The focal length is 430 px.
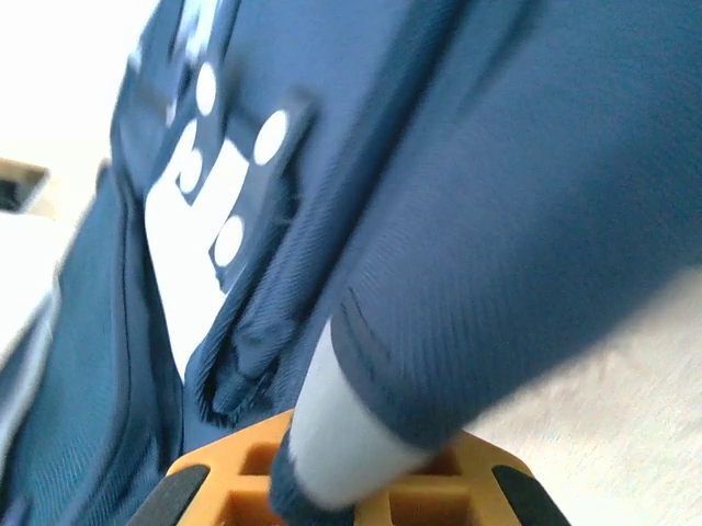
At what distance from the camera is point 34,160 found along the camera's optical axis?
582mm

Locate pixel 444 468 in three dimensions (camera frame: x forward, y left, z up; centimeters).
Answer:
(6.9, -1.5, -3.3)

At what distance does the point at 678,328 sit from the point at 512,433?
0.211 feet

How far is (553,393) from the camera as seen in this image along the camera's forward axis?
148 mm

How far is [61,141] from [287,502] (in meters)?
0.648

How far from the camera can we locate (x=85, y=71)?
461mm

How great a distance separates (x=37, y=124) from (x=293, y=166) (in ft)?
1.796

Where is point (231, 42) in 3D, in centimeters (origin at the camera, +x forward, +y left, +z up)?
(17.0, 4.8, 8.8)

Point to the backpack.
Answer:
(494, 219)

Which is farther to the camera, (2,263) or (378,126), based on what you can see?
(2,263)

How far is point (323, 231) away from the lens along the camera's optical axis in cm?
11.9

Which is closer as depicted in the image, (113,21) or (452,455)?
(452,455)

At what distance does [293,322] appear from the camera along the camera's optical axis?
0.131 m

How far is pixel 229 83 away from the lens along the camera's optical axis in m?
0.170

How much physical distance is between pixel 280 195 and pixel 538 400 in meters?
0.114

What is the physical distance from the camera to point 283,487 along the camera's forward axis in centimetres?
5.8

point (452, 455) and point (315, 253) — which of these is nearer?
point (452, 455)

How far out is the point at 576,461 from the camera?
0.141m
